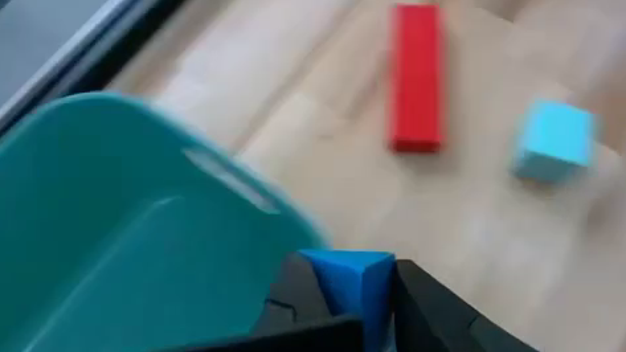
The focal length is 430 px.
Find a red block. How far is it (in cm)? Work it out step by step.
Location: (417, 46)
Opposite edges: (392, 78), (440, 78)
Size in the image = 440 - 392 = 48 px
Physical size ≈ 2.7 cm
Distance = focal length × physical size / size in the image = 430 × 2.7 / 48 = 24.2 cm
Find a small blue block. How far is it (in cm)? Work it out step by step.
Location: (559, 132)
Opposite edges: (548, 181), (564, 105)
Size in the image = √((564 - 548)² + (181 - 105)²) = 78 px
Physical size ≈ 4.0 cm
Distance = focal length × physical size / size in the image = 430 × 4.0 / 78 = 22.1 cm
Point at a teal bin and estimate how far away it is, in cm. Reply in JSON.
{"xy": [111, 237], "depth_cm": 22.4}
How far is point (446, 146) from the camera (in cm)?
24.4
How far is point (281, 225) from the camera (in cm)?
17.5
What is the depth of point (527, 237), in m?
0.228
